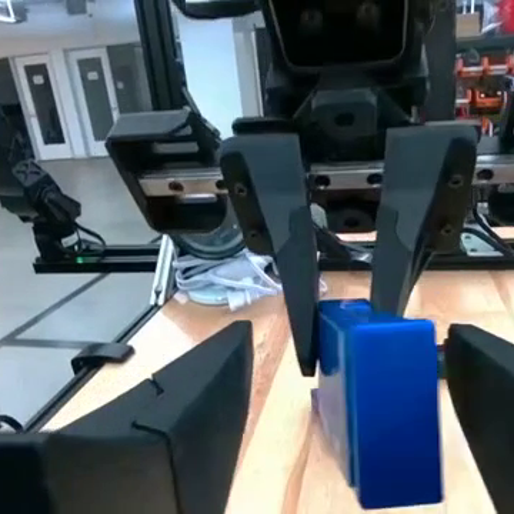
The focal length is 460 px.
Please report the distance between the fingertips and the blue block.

Around 26 mm

